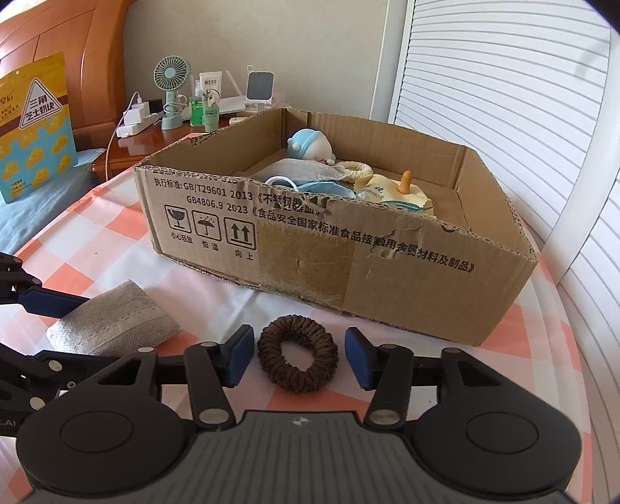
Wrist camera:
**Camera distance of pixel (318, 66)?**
0.760 m

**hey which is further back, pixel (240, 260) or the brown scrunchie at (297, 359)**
pixel (240, 260)

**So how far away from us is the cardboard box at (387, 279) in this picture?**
0.149 m

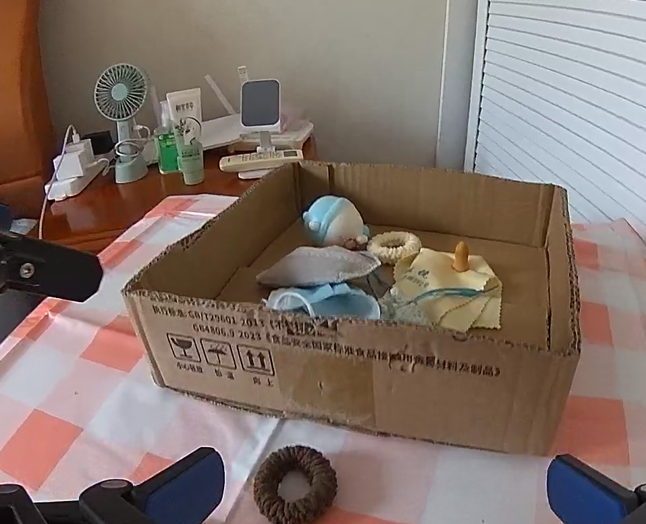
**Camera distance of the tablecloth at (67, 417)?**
0.304 m

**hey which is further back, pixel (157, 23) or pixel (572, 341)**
pixel (157, 23)

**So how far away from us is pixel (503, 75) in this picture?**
0.841 m

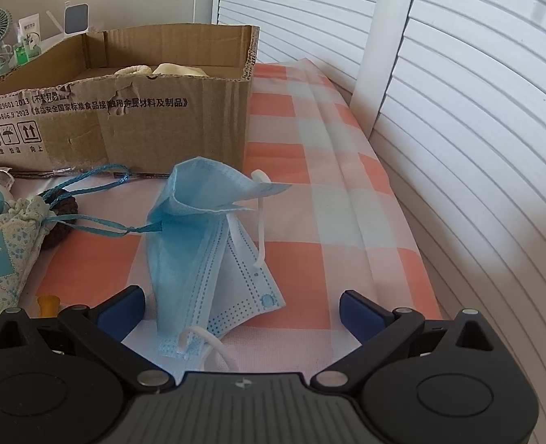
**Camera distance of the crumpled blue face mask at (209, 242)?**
0.130 m

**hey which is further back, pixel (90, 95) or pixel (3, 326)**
pixel (90, 95)

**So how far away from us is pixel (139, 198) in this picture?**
0.197 m

